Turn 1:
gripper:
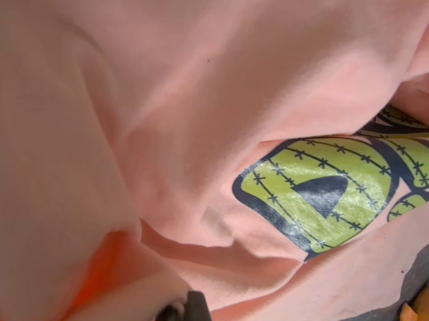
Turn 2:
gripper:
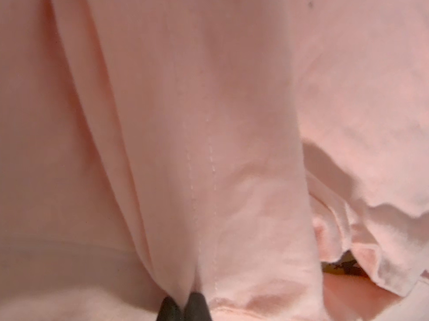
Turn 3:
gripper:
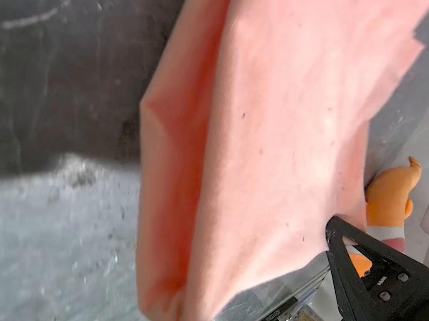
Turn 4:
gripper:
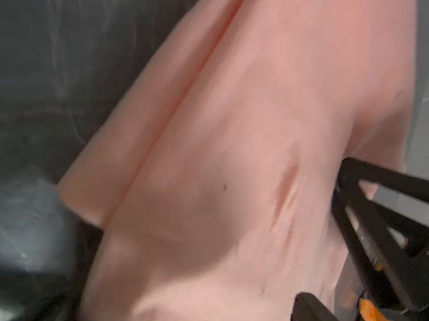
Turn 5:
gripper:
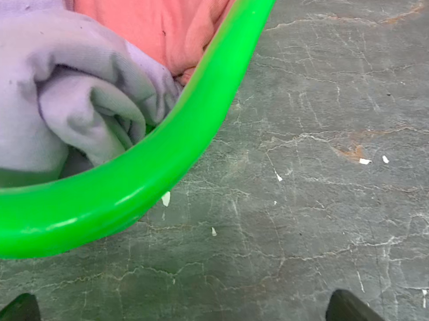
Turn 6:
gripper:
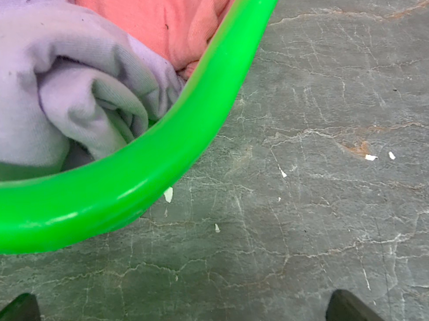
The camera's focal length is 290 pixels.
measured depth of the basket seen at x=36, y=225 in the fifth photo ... 0.062 m.
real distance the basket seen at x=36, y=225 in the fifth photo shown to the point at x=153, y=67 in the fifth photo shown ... 0.127 m.
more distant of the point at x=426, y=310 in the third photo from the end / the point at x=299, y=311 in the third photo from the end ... The point at x=426, y=310 in the third photo from the end.
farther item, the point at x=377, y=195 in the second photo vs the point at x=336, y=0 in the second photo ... The point at x=377, y=195 in the second photo.
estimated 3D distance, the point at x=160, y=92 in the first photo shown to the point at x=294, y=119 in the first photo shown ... 0.058 m.
